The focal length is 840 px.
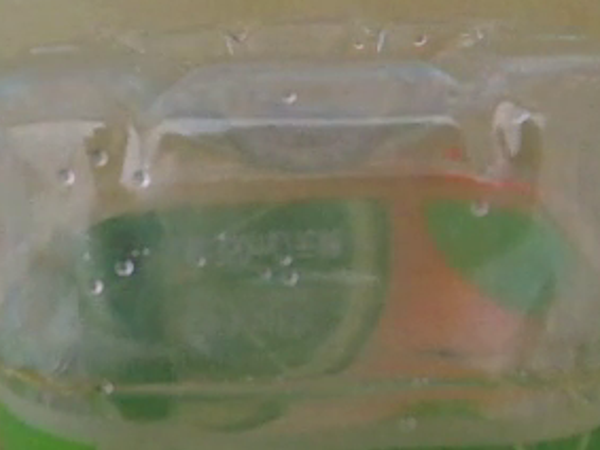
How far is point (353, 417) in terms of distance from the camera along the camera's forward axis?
0.146 feet

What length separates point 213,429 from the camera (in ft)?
0.147

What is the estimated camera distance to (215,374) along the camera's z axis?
45 millimetres

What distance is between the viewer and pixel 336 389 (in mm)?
44

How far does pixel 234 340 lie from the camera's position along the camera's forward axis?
4.5 cm

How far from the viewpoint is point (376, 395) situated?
45 mm

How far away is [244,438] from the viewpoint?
45mm

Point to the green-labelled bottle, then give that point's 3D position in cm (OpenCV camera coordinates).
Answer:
[310,391], at (0.1, 0.9, 4.4)

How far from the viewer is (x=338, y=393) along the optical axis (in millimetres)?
44
